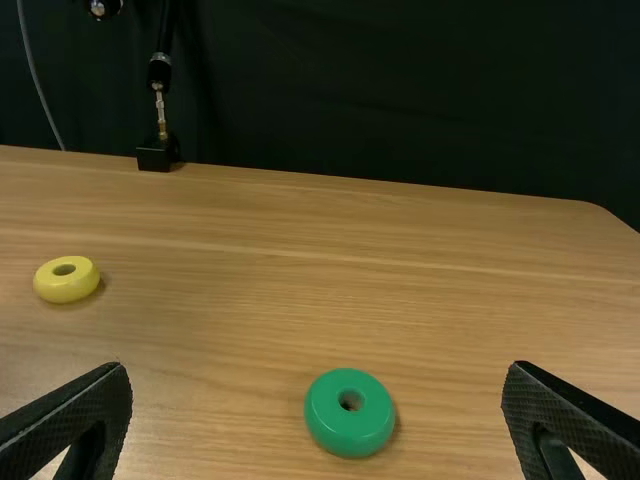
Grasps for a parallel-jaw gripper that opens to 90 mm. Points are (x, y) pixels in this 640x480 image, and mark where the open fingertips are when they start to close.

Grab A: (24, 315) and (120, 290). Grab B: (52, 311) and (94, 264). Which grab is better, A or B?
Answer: B

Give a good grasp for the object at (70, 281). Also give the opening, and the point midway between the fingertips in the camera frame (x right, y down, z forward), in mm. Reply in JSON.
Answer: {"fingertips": [[21, 298], [113, 273]], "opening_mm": 70, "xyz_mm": [-212, 38, 335]}

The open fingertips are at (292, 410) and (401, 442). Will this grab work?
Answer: Yes

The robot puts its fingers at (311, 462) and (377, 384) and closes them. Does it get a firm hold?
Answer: Yes

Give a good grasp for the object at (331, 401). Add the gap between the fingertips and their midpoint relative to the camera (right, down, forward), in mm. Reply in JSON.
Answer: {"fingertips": [[289, 401], [408, 436]], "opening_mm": 79, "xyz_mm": [22, 115, 251]}

